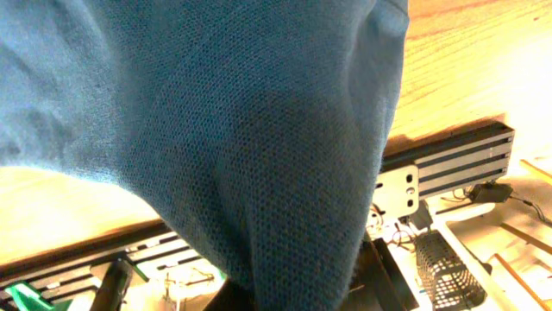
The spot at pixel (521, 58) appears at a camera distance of 25.5 centimetres.
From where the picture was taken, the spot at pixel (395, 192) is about 28.6 centimetres away.
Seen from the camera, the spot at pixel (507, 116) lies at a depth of 28.6 centimetres.
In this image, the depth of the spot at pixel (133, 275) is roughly 32.6 centimetres.
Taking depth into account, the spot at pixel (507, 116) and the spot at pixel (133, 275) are 44.6 centimetres apart.
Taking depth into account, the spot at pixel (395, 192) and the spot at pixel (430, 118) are 8.2 centimetres apart.
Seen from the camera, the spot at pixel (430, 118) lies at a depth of 28.0 centimetres.
